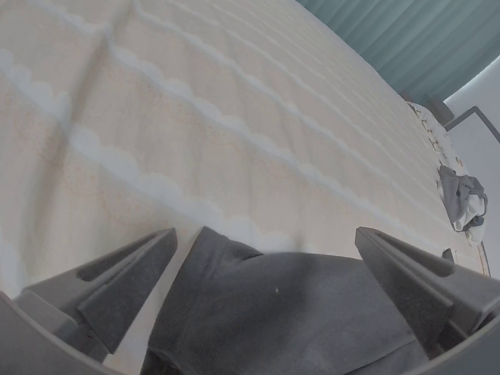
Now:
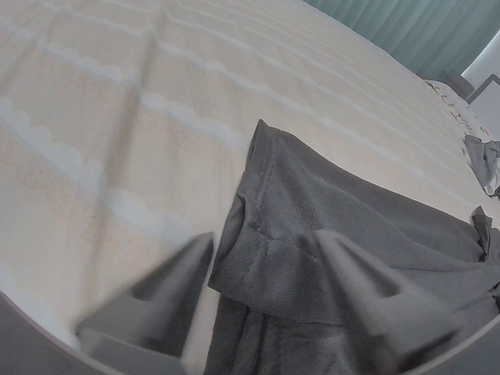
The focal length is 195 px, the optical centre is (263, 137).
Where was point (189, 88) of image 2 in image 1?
[137, 123]
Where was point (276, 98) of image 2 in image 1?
[249, 139]
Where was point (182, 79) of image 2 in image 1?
[130, 109]
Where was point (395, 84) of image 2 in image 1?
[381, 109]
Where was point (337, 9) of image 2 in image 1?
[333, 17]
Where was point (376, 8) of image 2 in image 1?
[372, 22]
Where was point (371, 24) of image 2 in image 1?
[364, 38]
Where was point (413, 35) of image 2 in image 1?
[404, 55]
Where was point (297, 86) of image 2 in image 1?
[277, 119]
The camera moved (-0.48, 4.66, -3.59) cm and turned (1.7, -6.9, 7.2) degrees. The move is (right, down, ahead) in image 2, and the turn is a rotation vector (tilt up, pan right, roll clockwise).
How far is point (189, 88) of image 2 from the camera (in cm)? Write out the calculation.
Same point in image 1: (137, 123)
Lens distortion: too large to triangulate
Depth by eye ~ 16.0 cm
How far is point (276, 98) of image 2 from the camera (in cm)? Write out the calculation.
Same point in image 1: (249, 139)
Lens distortion: small
Without the rotation = (249, 139) rotated by (-1.7, 6.9, -7.2) degrees = (273, 145)
Disparity in y = 145 - 98 = 47 px
Pixels from centre = 145 - 137 = 8 px
Depth = (focal length * move down - pixels from centre * move ahead) / disparity = (195 * 4.66 - 8 * (-3.59)) / 47 = (908.7 - (-28.72)) / 47 = 937.42 / 47 = 19.9 cm
